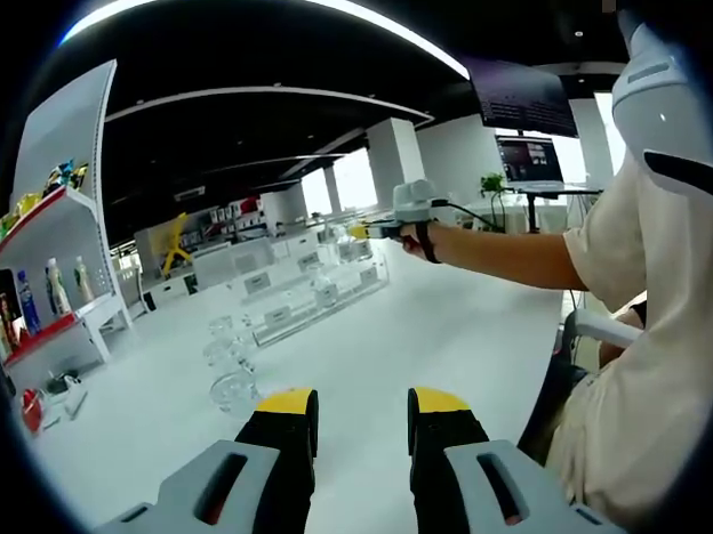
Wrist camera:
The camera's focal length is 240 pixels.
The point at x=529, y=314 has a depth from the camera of 0.292 meters.
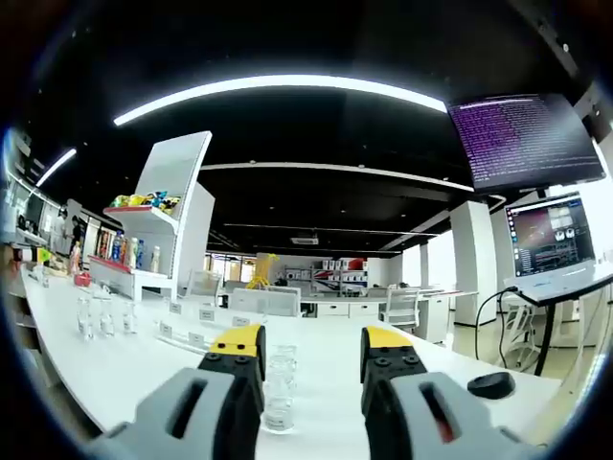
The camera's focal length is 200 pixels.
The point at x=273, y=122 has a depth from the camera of 2.390 meters.
